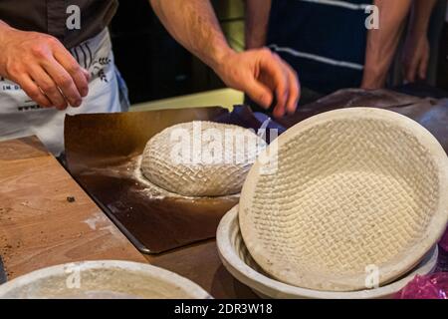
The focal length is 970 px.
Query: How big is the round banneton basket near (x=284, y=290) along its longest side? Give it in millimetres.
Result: 244mm
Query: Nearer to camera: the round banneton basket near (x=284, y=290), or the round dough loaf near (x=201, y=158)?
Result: The round banneton basket
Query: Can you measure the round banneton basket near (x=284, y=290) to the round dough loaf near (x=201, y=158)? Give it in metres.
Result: 0.471m
